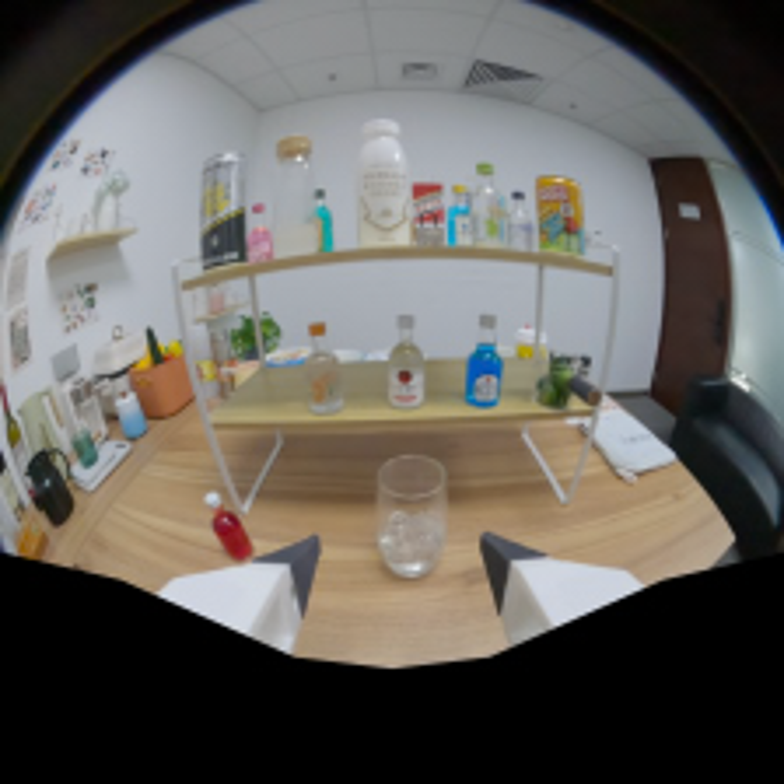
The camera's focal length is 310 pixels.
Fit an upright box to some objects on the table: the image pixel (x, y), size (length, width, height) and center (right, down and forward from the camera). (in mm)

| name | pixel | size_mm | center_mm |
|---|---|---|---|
| small red bottle | [229, 530] | [33, 24, 99] | [-190, 164, 298] |
| clear drinking glass | [411, 488] | [68, 64, 135] | [20, 138, 292] |

